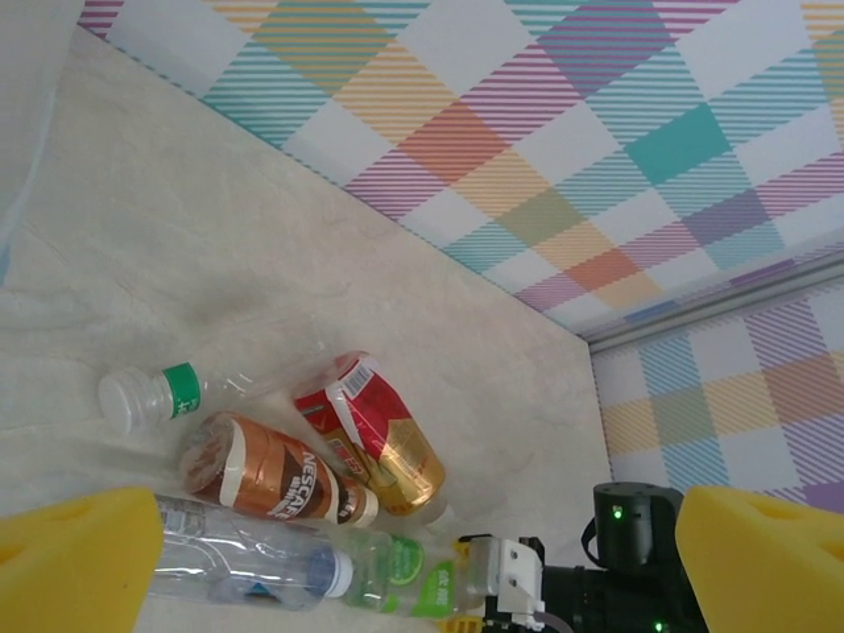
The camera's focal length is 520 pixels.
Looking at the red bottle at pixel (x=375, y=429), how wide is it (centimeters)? I'd put it at 6.6 cm.
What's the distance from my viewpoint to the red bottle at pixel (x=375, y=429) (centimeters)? Approximately 41.8 cm.
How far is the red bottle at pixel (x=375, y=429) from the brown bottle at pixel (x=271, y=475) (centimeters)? Around 10.1 cm.
